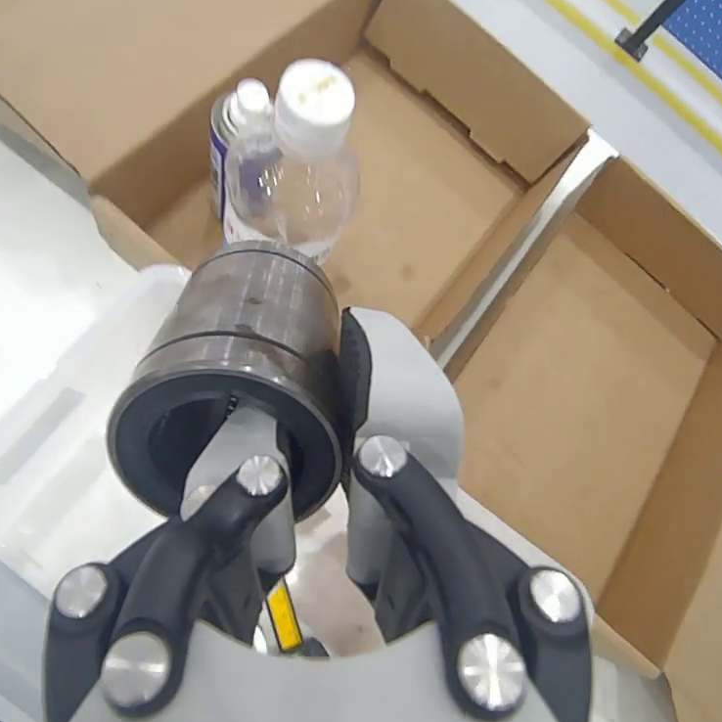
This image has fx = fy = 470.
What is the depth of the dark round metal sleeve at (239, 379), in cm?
11.1
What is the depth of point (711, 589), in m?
0.295
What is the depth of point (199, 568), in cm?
7.2
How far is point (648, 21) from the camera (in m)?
1.686
